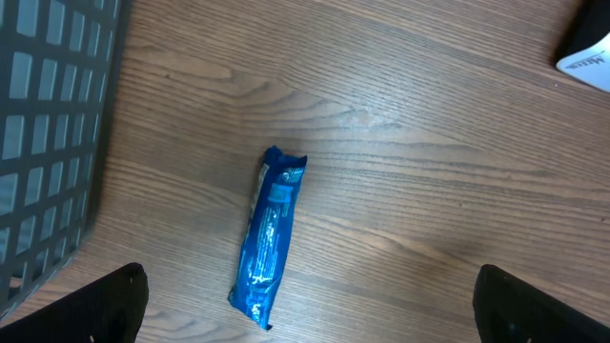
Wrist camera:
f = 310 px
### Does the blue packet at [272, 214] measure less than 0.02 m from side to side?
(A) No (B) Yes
(A) No

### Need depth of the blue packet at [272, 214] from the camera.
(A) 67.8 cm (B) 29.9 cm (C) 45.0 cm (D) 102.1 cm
(B) 29.9 cm

